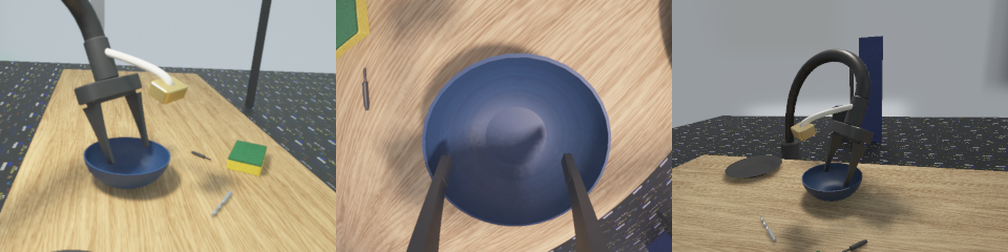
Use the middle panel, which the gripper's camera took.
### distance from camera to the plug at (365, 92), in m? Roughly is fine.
approx. 0.17m

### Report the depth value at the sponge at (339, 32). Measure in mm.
approx. 130mm

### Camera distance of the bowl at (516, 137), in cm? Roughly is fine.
approx. 19cm

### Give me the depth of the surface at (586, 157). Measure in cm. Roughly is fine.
approx. 17cm

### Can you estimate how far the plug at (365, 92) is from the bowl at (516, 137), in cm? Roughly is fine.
approx. 19cm

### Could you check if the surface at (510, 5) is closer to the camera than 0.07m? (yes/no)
no

